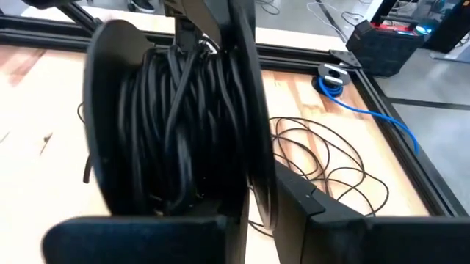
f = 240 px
Input: Robot: what's my move to the black round spool at pixel [120, 44] in my own frame, on all axes (m)? Round it.
Output: left by 0.05 metres, up by 0.06 metres and back by 0.00 metres
